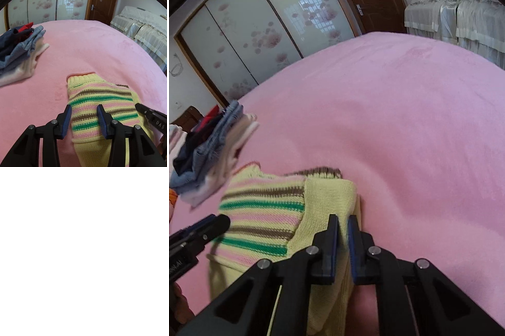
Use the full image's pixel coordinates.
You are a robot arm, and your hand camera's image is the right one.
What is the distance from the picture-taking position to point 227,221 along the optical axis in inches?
4.85

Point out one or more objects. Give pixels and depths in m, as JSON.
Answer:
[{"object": "sweater", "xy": [320, 202], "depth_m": 0.127}]

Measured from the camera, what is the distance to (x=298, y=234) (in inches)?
4.28

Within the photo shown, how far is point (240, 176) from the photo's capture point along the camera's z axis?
162 mm

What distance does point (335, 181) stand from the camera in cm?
13.8

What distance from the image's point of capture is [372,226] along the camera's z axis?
125 mm

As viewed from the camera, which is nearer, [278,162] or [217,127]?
[278,162]

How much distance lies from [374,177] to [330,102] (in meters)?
0.203

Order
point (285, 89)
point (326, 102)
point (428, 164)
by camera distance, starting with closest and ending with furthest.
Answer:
point (428, 164) < point (326, 102) < point (285, 89)

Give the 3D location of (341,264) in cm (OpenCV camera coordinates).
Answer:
(0.3, 6.6, 9.4)

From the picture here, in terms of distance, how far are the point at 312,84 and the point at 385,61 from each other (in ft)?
0.727

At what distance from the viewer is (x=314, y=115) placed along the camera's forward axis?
0.286 metres

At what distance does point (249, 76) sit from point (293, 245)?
2.375 metres

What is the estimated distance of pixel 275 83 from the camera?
78.4cm

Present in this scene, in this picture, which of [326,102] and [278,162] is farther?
[326,102]

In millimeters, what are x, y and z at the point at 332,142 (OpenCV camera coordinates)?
(-7, -35, 216)

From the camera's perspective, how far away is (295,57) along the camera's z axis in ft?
5.244

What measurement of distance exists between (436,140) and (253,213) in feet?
0.640
